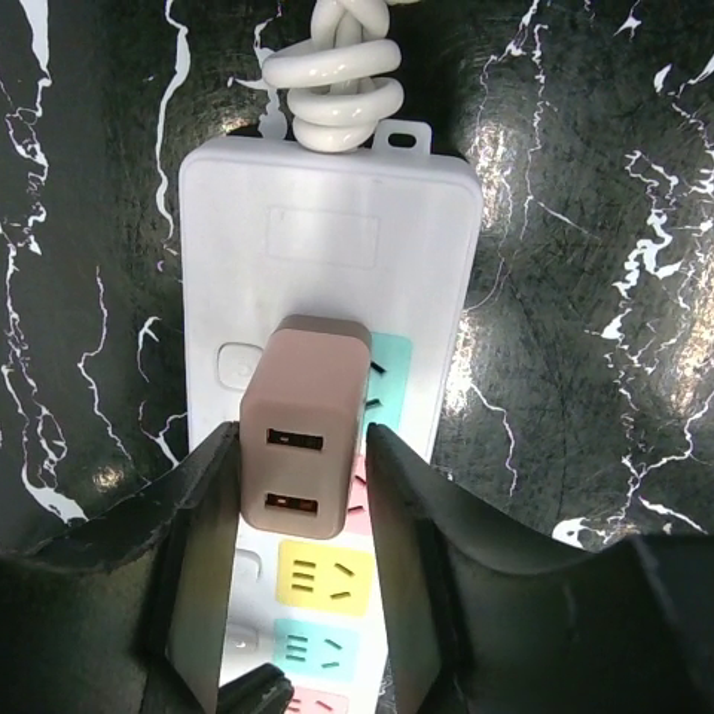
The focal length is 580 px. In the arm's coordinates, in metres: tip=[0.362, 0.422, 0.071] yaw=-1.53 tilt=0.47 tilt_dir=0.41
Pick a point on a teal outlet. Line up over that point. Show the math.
Teal outlet: at (311, 650)
Going straight down, the gripper lands at: (302, 439)
Gap right in the image ≈ -0.004 m
Gap up in the image ≈ -0.121 m
Image right, in the arm's axes = (cos(yaw), sin(yaw)) = (cos(-1.53), sin(-1.53)) = (0.041, -0.999)
Image up, in the arm's axes = (-sin(yaw), cos(yaw)) = (0.999, 0.041)
Move = gap right * image right + gap up * image up = -0.004 * (0.041, -0.999) + (-0.121) * (0.999, 0.041) = (-0.121, -0.001) m
New position = tip + move = (0.362, 0.422) + (-0.121, -0.001) = (0.241, 0.421) m
Length of the move = sqrt((-0.121)^2 + (-0.001)^2) = 0.121 m
Lined up to begin with (within 0.02 m)? 0.121 >= 0.02, so no
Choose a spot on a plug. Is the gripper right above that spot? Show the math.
Plug: at (305, 397)
Going straight down, the gripper lands at: (302, 439)
Gap right in the image ≈ 0.004 m
Gap up in the image ≈ 0.020 m
Image right, in the arm's axes = (cos(yaw), sin(yaw)) = (cos(-1.53), sin(-1.53)) = (0.041, -0.999)
Image up, in the arm's axes = (-sin(yaw), cos(yaw)) = (0.999, 0.041)
Move = gap right * image right + gap up * image up = 0.004 * (0.041, -0.999) + 0.020 * (0.999, 0.041) = (0.020, -0.003) m
New position = tip + move = (0.362, 0.422) + (0.020, -0.003) = (0.382, 0.419) m
Length of the move = sqrt(0.020^2 + (-0.003)^2) = 0.02022 m
Lined up (within 0.02 m)? 0.02022 >= 0.02, so no
